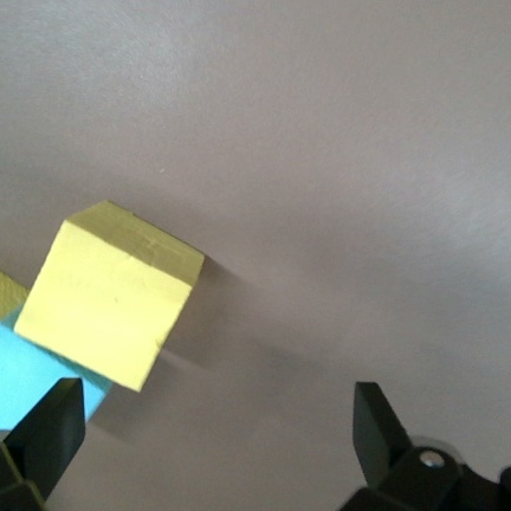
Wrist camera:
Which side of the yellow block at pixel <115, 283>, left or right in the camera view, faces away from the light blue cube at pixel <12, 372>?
Right.

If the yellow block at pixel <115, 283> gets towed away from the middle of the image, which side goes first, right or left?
Left.

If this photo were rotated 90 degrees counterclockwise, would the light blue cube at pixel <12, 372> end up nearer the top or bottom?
Bottom.

